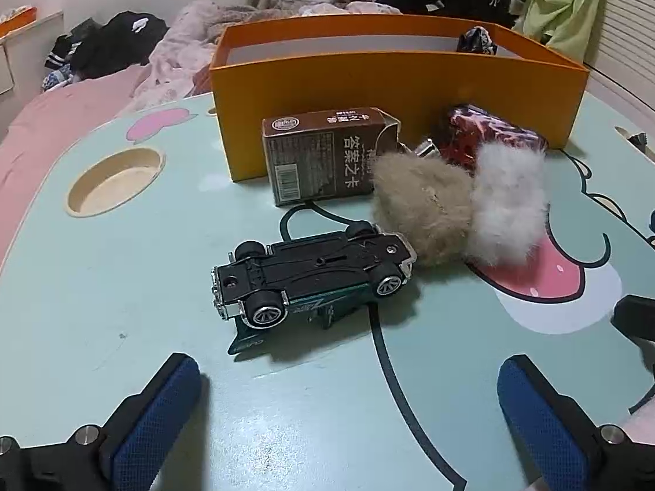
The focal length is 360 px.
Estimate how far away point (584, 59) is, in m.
0.849
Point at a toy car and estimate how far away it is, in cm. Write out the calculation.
Pixel: (312, 277)
Opposite edges: (214, 305), (412, 248)
Size in pixels = sqrt((412 - 214)**2 + (305 - 248)**2) = 206 px
True size ~ 7.1 cm
Distance = focal length * true size / size in pixels = 360 * 7.1 / 206 = 12.4 cm
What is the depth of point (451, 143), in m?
0.175
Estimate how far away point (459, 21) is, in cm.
25.9
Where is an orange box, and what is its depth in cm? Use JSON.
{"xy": [396, 87], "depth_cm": 17.6}
